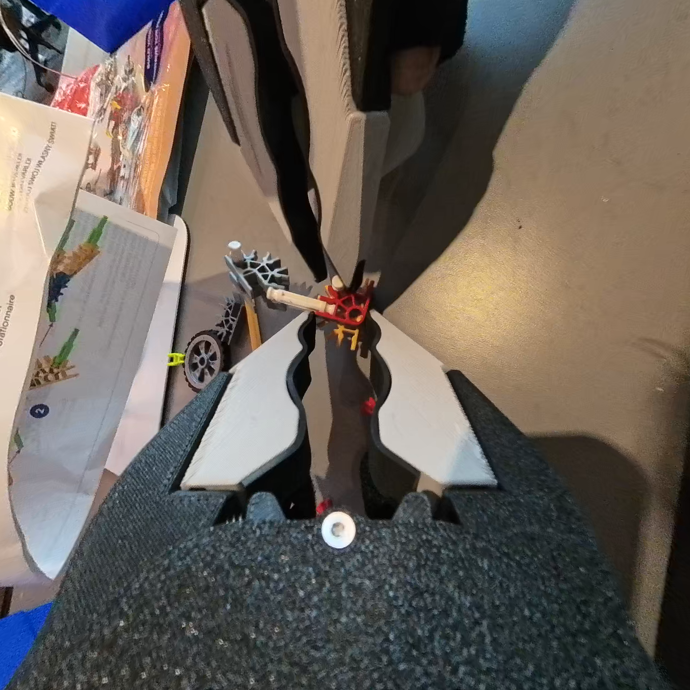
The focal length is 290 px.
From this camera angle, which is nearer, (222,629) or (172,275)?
(222,629)

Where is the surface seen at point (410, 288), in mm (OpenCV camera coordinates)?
(34, -29, 147)

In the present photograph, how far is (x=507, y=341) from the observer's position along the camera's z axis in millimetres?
125

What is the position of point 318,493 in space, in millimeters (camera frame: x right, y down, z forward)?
(-15, 83, 161)

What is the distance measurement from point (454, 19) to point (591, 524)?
174mm

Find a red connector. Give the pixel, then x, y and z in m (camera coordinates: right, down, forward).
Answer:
(347, 304), at (0.001, -0.020, 0.140)

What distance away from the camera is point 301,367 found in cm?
10.0

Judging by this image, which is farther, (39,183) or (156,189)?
(156,189)

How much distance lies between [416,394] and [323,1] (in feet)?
0.345

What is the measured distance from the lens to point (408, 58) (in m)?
0.086

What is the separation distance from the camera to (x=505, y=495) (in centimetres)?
6.1

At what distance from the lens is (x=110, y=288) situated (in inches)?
6.16

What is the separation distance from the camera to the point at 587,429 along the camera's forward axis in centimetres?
11.0

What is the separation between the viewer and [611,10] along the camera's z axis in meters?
0.118

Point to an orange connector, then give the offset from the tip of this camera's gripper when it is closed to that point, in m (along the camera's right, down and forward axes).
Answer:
(341, 334), offset (-0.002, 0.010, -0.009)

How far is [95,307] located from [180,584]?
6.42 inches

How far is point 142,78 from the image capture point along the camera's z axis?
0.271 m

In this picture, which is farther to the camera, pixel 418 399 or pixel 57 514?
pixel 57 514

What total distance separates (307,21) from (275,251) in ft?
0.405
